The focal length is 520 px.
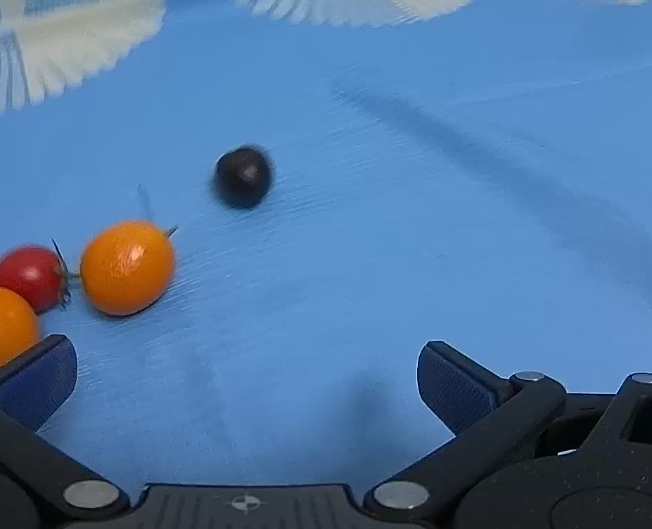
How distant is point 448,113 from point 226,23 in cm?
18.5

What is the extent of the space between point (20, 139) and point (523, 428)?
0.301 metres

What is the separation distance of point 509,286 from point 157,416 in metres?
0.149

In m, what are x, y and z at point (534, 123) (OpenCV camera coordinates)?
(0.127, -0.081, 0.292)

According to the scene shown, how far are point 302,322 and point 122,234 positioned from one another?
78mm

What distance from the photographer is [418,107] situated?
29.7cm

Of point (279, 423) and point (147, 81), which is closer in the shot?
point (279, 423)

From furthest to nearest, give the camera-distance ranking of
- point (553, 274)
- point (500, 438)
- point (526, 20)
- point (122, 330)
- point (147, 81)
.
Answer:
point (526, 20) → point (147, 81) → point (553, 274) → point (122, 330) → point (500, 438)

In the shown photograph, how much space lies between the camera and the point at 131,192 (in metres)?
0.245

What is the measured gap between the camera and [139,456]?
163 millimetres

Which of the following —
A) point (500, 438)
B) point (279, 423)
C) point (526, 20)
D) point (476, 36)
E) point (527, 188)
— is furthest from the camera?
point (526, 20)

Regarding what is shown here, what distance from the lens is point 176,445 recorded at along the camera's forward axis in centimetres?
16.7

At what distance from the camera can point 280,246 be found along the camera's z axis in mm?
227

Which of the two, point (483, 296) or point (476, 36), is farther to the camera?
point (476, 36)

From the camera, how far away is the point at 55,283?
0.196 metres

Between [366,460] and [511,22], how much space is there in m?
0.373

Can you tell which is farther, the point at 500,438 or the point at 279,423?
the point at 279,423

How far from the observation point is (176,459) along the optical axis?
0.535 ft

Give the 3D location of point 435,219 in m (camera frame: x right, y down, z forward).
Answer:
(0.051, -0.020, 0.239)

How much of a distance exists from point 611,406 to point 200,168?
0.224 m

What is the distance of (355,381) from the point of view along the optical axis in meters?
0.186

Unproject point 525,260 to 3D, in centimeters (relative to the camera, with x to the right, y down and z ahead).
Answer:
(8.9, -0.1, 22.3)

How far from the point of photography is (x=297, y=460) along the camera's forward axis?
6.54 inches
